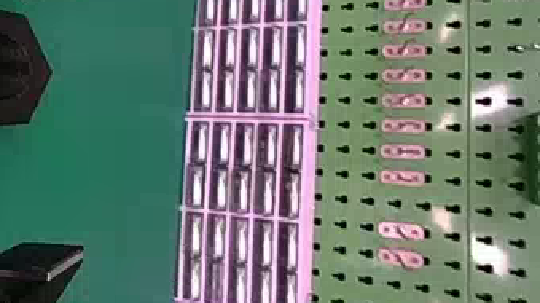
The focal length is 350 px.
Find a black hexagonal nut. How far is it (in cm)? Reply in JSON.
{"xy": [0, 40], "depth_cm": 26.3}
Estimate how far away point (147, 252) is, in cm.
52.3
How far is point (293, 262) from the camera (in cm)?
55.2
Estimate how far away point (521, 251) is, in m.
0.584
